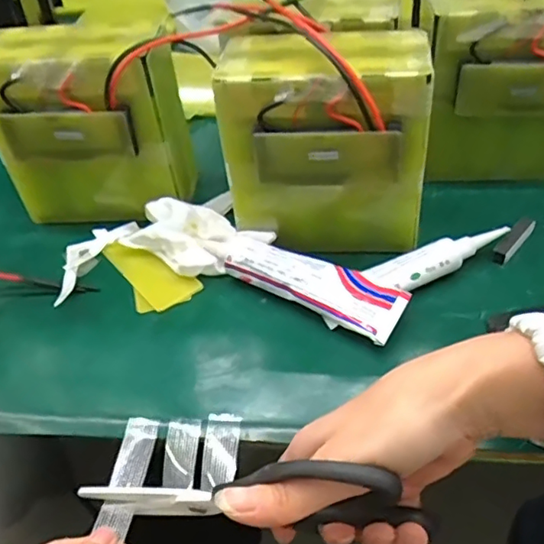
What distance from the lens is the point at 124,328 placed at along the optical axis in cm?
41.3

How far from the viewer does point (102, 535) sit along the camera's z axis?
0.294 metres

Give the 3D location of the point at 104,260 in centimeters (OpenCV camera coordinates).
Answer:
(-13.4, -0.9, 45.9)

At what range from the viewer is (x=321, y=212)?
1.499 feet

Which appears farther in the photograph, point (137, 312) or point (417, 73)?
point (137, 312)

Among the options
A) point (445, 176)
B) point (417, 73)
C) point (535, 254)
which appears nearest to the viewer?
point (417, 73)

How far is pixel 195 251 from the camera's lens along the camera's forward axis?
0.432 metres

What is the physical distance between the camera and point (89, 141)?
436 millimetres

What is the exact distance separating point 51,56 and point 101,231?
0.460ft

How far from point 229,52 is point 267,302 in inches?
6.87

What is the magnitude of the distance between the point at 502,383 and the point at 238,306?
226 millimetres

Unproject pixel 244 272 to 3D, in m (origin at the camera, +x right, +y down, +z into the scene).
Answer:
(-0.020, 0.000, 0.413)

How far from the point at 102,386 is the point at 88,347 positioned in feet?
0.108

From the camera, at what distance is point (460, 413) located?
0.738 ft

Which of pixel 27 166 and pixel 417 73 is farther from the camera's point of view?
pixel 27 166

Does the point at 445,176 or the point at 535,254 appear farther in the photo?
the point at 445,176

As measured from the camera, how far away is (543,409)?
0.736 ft

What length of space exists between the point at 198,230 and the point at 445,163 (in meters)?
0.219

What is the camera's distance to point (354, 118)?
0.362 m

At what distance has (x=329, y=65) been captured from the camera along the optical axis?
1.156 feet

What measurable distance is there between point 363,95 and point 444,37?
0.372ft

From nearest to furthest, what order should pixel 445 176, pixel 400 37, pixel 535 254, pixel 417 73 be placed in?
1. pixel 417 73
2. pixel 400 37
3. pixel 535 254
4. pixel 445 176

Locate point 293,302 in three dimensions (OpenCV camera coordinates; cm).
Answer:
(1.5, 2.2, 40.4)
